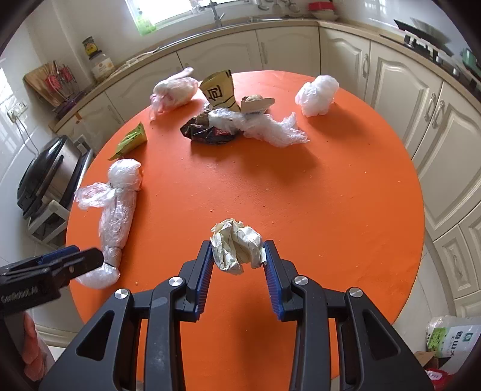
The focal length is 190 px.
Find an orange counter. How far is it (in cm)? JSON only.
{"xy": [346, 217], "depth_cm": 14.7}
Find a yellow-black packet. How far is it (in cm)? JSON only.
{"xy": [219, 90], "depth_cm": 21.9}
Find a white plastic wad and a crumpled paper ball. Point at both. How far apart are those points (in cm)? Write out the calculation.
White plastic wad: at (317, 95), depth ≈ 20.3 cm
Crumpled paper ball: at (236, 245), depth ≈ 11.4 cm
Gap in the image plane ≈ 19.9 cm
Depth gap = 20.3 − 11.4 = 8.9 cm
Straight-line distance = √(gap in the image plane² + depth gap²) = √(19.9² + 8.9²) = 21.8 cm
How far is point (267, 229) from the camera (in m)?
0.160
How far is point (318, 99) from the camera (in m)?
0.205
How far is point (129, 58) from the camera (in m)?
0.959
